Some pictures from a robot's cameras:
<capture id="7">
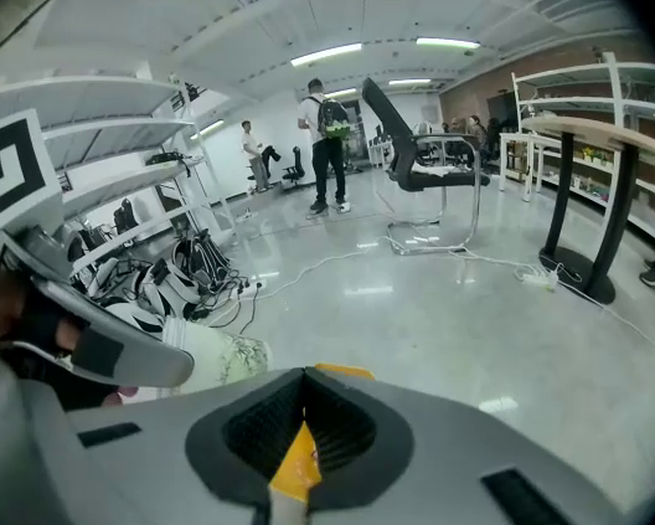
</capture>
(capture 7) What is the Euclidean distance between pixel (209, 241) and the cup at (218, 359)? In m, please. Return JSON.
{"value_m": 1.297}
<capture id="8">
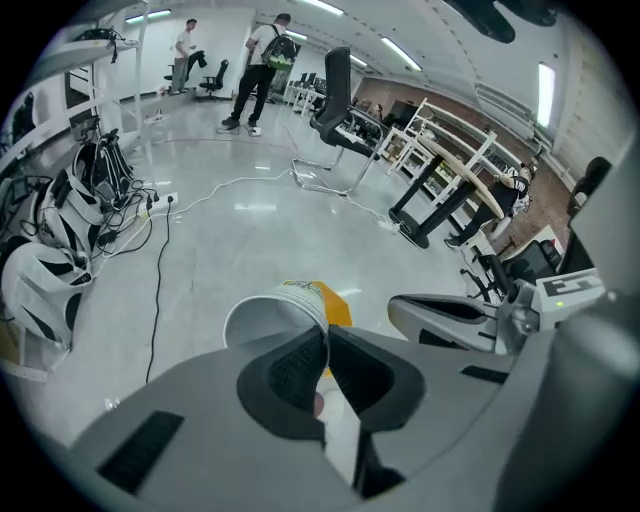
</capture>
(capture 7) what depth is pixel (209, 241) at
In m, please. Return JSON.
{"value_m": 1.162}
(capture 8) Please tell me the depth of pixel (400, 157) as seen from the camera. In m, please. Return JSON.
{"value_m": 2.105}
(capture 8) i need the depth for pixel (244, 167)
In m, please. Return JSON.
{"value_m": 0.990}
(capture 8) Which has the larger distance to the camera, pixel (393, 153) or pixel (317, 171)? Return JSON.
{"value": "pixel (393, 153)"}
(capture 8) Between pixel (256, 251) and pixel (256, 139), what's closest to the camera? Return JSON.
{"value": "pixel (256, 251)"}
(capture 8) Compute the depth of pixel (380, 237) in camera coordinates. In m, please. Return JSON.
{"value_m": 1.095}
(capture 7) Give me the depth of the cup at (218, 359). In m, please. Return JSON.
{"value_m": 0.123}
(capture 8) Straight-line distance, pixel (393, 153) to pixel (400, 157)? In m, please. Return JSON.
{"value_m": 1.660}
